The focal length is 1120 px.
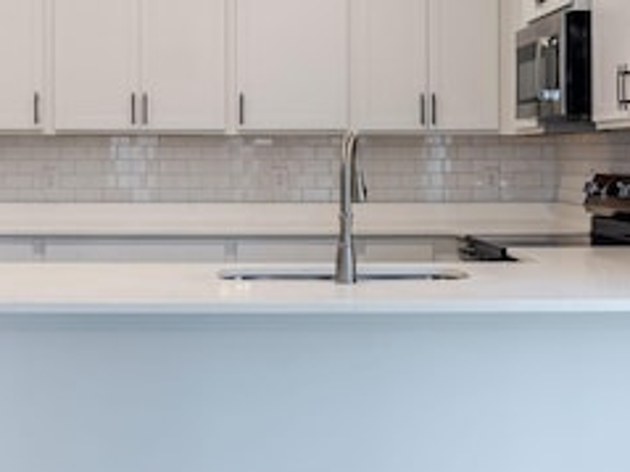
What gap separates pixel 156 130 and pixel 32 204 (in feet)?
2.63

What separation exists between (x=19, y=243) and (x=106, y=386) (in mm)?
2281

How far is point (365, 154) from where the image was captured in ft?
18.3

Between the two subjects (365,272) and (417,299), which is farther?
(365,272)

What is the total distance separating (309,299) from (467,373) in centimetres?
53

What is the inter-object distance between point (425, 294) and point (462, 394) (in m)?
0.36

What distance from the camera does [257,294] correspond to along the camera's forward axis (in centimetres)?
268

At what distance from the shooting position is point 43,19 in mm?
5122

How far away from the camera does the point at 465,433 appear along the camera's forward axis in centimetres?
293

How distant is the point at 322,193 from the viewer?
557cm

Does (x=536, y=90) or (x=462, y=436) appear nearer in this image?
(x=462, y=436)

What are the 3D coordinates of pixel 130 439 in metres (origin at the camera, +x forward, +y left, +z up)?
(2.88, 0.48, -0.52)

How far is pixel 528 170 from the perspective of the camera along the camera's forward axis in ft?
18.5

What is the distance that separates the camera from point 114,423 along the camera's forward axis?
2.88m

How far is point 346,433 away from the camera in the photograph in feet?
9.57

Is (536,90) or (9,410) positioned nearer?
(9,410)

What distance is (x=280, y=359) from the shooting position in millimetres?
2898

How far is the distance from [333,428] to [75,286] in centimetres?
76

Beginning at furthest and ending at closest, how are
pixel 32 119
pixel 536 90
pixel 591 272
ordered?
pixel 32 119, pixel 536 90, pixel 591 272

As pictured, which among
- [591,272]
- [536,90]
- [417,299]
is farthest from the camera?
[536,90]

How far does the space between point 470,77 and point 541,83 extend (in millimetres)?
1079

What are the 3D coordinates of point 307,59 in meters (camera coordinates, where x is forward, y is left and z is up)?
(5.21, 0.04, 0.83)

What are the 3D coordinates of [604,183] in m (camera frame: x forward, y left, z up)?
(4.50, -1.15, 0.21)
